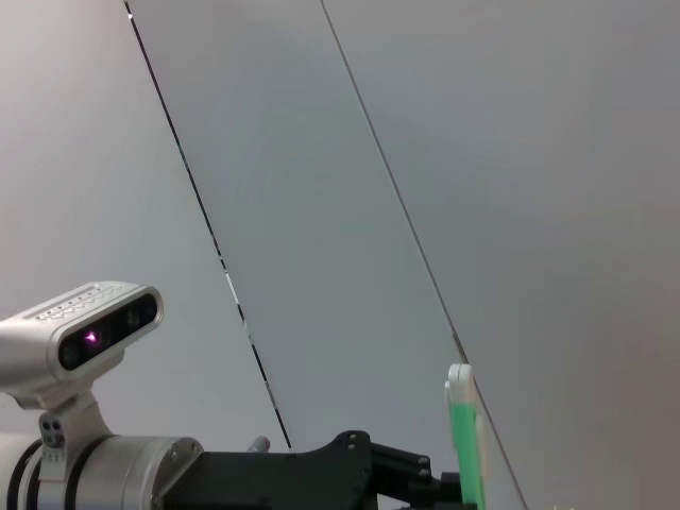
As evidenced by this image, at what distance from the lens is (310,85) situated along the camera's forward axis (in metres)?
0.761

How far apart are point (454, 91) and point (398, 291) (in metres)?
0.231

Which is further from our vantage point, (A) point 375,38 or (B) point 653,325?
(A) point 375,38

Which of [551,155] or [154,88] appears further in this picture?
[154,88]

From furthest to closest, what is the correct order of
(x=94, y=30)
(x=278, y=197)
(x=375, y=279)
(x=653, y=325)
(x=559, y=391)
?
(x=94, y=30)
(x=278, y=197)
(x=375, y=279)
(x=559, y=391)
(x=653, y=325)

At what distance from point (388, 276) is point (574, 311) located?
227mm

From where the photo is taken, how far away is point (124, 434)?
2.870 ft

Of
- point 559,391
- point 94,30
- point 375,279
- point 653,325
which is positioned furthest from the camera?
point 94,30

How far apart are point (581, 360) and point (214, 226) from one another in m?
0.615

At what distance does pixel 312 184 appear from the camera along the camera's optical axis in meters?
0.800

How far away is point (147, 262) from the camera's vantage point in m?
0.953

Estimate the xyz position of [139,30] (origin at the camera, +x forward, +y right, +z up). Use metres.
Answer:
(1.040, -0.332, 0.362)

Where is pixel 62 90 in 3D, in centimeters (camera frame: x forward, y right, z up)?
(96.4, -42.2, 24.6)

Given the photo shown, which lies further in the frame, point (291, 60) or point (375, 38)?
point (291, 60)

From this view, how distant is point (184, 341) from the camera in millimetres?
946

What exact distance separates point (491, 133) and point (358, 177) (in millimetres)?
189

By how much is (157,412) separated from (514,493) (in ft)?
1.623

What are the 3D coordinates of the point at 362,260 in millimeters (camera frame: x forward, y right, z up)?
(761, 19, -5)

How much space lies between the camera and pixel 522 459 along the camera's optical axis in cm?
64.9

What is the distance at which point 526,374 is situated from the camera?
2.036ft

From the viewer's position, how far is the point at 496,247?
613 mm

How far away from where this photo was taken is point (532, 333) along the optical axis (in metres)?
0.605

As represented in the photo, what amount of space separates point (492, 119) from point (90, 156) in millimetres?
632
